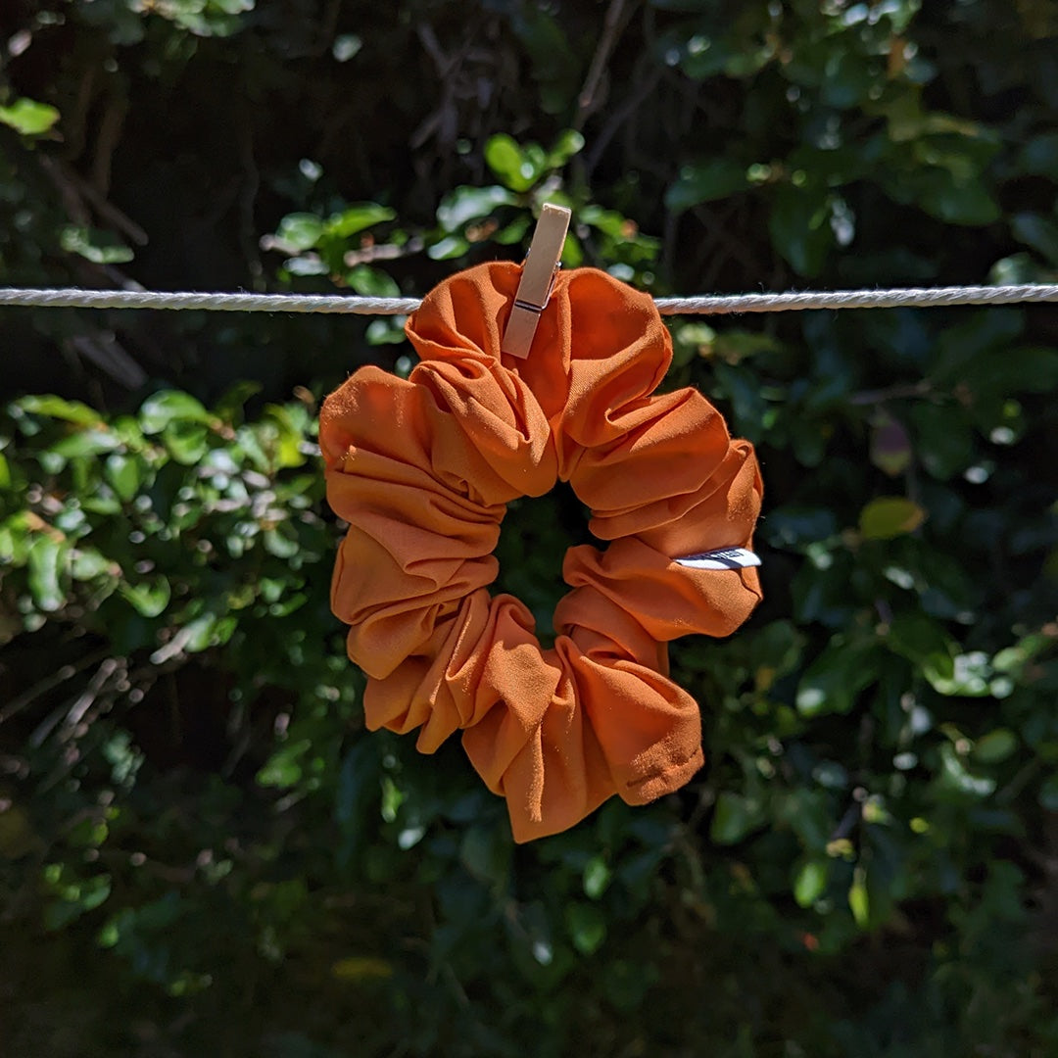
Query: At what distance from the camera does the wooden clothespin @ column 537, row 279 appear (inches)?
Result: 13.3 in.
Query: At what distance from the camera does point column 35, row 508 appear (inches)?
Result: 18.7 in.
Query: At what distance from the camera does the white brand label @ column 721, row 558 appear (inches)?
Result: 13.9 in.
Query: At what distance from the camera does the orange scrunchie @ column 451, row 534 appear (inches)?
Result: 13.8 in.
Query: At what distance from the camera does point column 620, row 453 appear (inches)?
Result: 13.6 in.
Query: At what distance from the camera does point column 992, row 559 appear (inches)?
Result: 20.2 in.
